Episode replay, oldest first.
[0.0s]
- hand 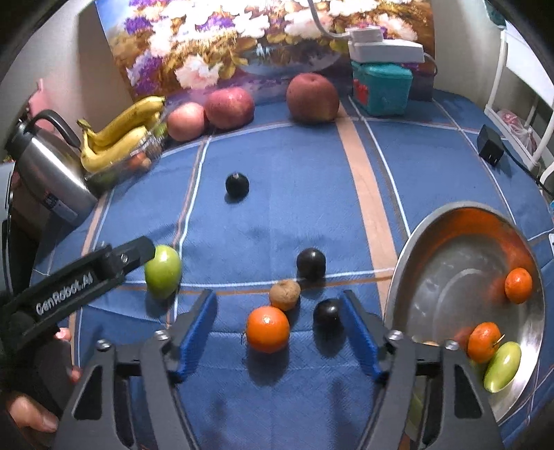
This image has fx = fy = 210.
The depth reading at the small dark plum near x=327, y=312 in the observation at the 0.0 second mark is 143 mm.
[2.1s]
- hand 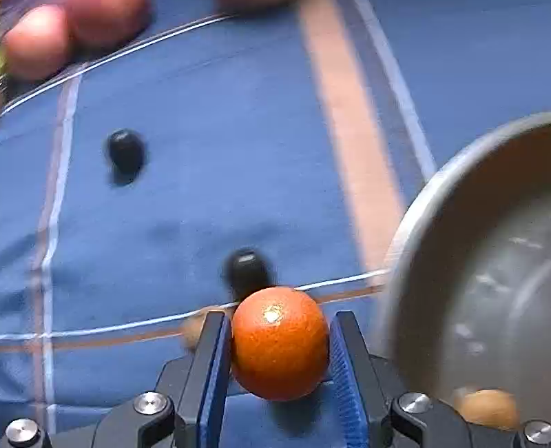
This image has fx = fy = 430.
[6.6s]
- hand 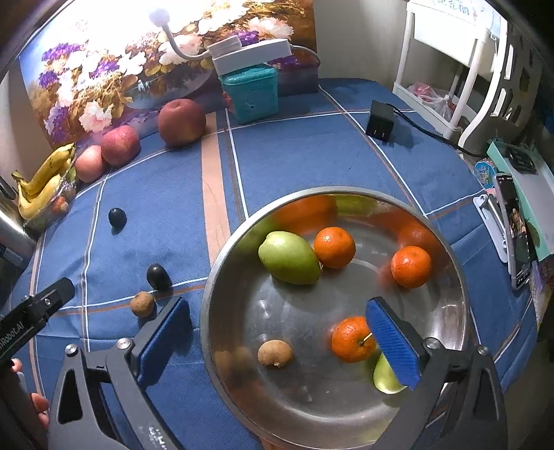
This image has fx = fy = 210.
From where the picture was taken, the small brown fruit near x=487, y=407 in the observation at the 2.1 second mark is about 141 mm away.
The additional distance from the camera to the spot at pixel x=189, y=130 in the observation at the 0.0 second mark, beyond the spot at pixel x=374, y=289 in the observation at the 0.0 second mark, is 126 mm.
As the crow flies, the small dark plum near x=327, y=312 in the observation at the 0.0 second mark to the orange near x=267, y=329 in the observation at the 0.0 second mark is 44 mm.
